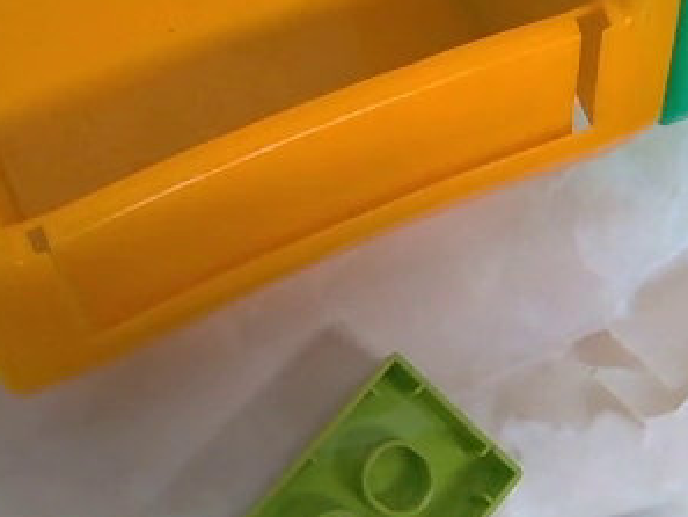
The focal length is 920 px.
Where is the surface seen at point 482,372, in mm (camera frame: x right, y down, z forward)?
(27, 22, 180)

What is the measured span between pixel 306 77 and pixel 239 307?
0.05m

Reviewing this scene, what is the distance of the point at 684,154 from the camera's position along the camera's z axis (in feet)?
0.65

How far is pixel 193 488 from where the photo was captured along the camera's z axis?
0.540ft

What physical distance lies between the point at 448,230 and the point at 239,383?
0.05 meters

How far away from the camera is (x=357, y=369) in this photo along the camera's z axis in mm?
175

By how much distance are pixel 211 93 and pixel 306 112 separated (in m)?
0.05

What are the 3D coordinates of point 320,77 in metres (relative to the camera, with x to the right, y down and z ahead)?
(-0.005, -0.036, 0.183)

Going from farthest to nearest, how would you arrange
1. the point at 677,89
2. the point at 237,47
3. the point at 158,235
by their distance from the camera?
the point at 237,47 → the point at 677,89 → the point at 158,235

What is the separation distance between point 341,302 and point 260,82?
1.82 inches

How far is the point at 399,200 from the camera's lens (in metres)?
0.15

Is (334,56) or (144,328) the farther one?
(334,56)

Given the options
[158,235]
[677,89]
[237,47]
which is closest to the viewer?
[158,235]

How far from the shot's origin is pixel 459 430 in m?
0.16

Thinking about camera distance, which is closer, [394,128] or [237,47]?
[394,128]

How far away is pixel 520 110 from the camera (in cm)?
15.1

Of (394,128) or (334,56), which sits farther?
(334,56)

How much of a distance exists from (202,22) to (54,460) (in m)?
0.09

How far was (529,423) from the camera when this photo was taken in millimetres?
180

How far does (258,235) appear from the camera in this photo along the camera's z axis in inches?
5.54

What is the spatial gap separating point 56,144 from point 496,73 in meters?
0.08

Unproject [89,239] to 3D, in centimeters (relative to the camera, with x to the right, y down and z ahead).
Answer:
(-3.6, -0.3, 12.7)

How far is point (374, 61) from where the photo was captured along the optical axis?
0.19 m
